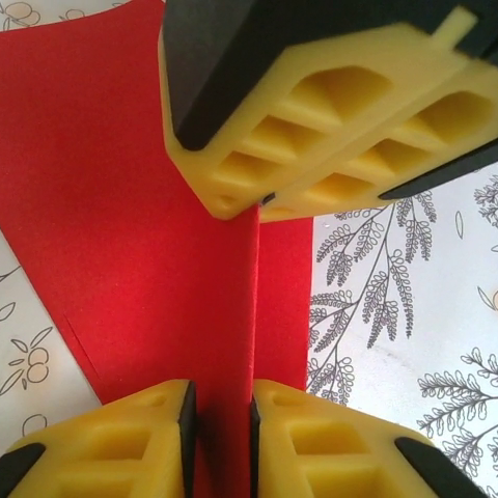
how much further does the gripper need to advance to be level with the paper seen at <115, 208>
Something like 4.6 cm.
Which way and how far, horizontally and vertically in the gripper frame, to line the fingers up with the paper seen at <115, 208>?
Shift 3.1 cm left and 3.0 cm up.
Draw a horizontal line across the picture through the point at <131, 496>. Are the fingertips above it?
Yes.
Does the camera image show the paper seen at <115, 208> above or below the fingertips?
The paper seen at <115, 208> appears above the fingertips in the camera image.
